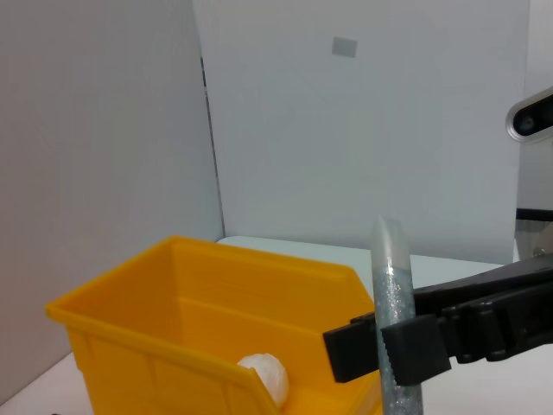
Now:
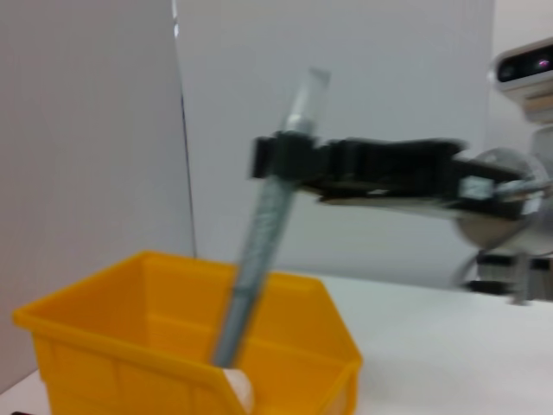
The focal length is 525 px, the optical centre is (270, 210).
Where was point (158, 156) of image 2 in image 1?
[182, 130]
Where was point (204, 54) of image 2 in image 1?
[225, 21]
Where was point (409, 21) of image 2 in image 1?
out of view
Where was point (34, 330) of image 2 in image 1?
[68, 324]
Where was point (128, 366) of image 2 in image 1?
[161, 361]
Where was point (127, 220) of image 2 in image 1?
[154, 198]
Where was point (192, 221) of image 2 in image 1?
[218, 194]
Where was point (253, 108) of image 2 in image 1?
[278, 77]
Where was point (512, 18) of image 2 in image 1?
out of view
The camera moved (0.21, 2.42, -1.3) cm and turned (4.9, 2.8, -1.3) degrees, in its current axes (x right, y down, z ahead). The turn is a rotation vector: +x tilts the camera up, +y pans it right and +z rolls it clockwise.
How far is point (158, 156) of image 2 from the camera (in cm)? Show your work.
In image 1: (182, 130)
Lens distortion: small
With the camera's turn undone = (182, 130) rotated by (-4.9, -2.8, 1.3) degrees = (158, 173)
Shift in y = 173 − 156 = 17 px
Pixels from centre = 173 − 210 = -37 px
Depth = (focal length × move down − pixels from centre × move ahead) ÷ shift = (525 × 2.42 − (-37) × (-1.3)) ÷ 17 = (1270.5 − 48.1) ÷ 17 = 1222.4 ÷ 17 = 71.9 cm
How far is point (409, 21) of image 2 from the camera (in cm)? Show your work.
In image 1: out of view, so can't triangulate
Estimated depth ≈ 62.8 cm
